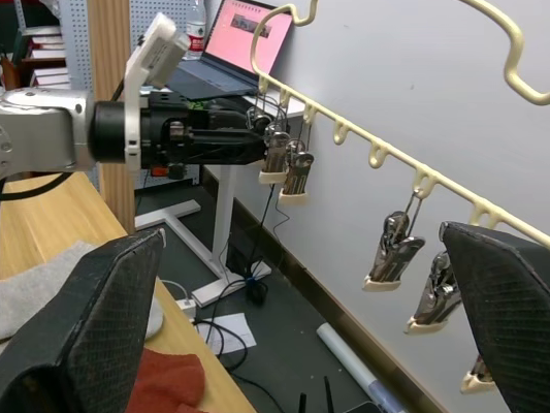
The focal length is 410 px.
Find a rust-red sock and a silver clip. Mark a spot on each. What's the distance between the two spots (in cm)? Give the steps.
Rust-red sock: at (169, 380), depth ≈ 33.4 cm
Silver clip: at (398, 248), depth ≈ 20.3 cm
Difference across the image ≈ 19.5 cm
Depth difference = 33.4 − 20.3 = 13.1 cm
Total distance = √(difference across the image² + depth difference²) = √(19.5² + 13.1²) = 23.5 cm
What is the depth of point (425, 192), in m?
0.190
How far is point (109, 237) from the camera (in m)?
0.491
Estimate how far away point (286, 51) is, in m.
1.153
